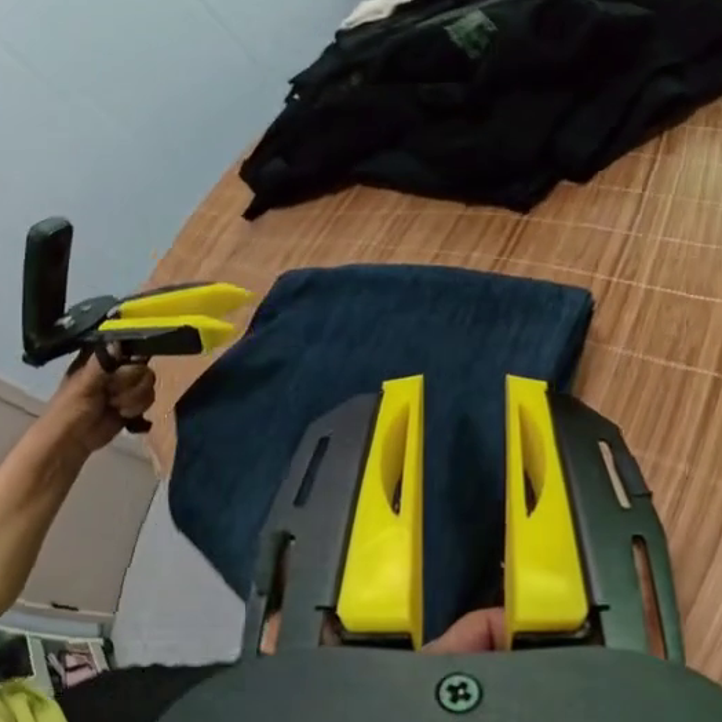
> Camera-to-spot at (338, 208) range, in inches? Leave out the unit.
27.9
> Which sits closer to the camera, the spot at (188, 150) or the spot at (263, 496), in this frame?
spot at (263, 496)
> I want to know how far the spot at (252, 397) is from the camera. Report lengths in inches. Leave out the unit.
17.6
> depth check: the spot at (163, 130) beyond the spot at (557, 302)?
Yes
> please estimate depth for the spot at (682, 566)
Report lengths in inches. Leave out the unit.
7.3
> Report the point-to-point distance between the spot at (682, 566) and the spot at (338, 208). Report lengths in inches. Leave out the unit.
28.9
